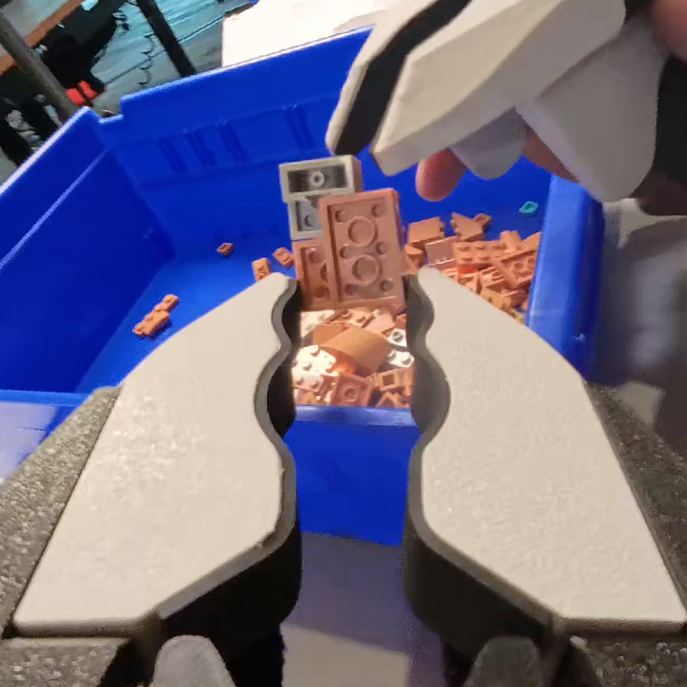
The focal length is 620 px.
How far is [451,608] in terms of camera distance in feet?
0.239

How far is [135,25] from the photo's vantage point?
15.678 feet

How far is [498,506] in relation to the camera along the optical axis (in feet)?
0.247

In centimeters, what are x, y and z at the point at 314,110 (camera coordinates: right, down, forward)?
(-1.5, -12.3, 31.9)

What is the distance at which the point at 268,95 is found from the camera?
0.321m

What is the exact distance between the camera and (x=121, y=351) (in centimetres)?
36.9

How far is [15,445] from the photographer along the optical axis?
0.817 feet

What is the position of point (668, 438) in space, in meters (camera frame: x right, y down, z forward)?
(0.110, 0.031, 0.207)

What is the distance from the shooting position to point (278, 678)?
20.7cm

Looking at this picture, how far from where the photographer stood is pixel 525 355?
10.0cm

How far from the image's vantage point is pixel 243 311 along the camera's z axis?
11.2cm
